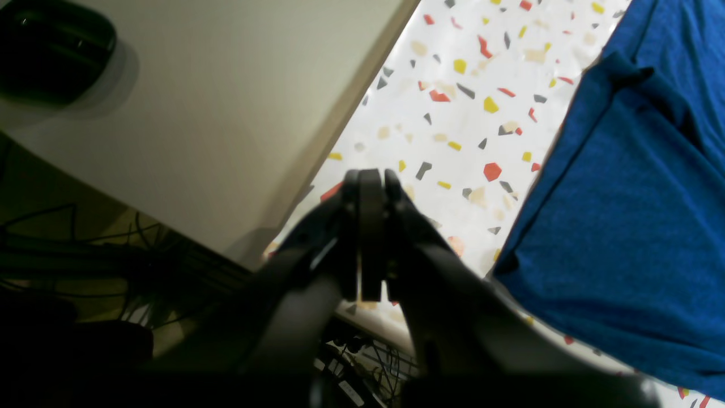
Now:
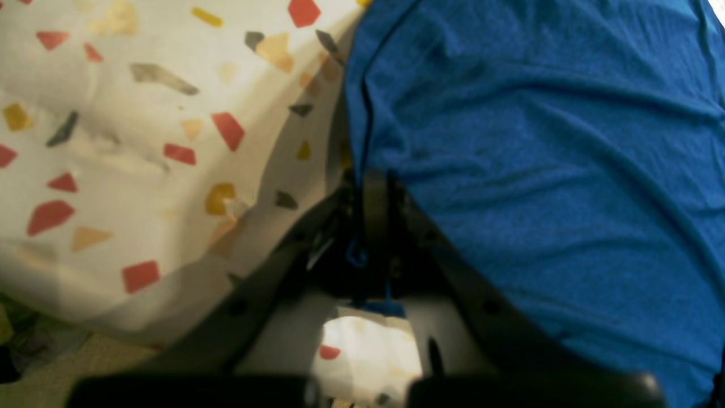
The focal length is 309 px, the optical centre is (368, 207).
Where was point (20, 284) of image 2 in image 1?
[388, 329]
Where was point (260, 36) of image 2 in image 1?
[470, 191]
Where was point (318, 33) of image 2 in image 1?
[501, 183]
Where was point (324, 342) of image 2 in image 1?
hidden
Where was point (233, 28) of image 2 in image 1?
[456, 188]
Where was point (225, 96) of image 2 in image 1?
[454, 227]
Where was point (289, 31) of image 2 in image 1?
[484, 185]
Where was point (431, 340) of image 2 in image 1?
on the gripper
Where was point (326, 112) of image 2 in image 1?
[509, 231]
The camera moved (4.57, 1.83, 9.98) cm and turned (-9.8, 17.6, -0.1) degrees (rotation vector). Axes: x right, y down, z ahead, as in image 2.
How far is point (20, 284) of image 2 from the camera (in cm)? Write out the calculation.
In image 1: (388, 329)
Lens distortion: too large to triangulate
Estimated depth: about 7.6 cm
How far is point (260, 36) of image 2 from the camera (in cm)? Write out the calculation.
In image 1: (470, 191)
Lens distortion: small
Without the rotation = (470, 191) rotated by (9.8, -17.6, 0.1) degrees = (373, 139)
Disparity in x = 373 - 260 = 113 px
Pixels from centre = 373 - 368 = 5 px
Depth = (focal length * move right - pixels from centre * move ahead) / disparity = (309 * 4.57 - 5 * 9.98) / 113 = (1412.13 - 49.9) / 113 = 1362.23 / 113 = 12.1 cm
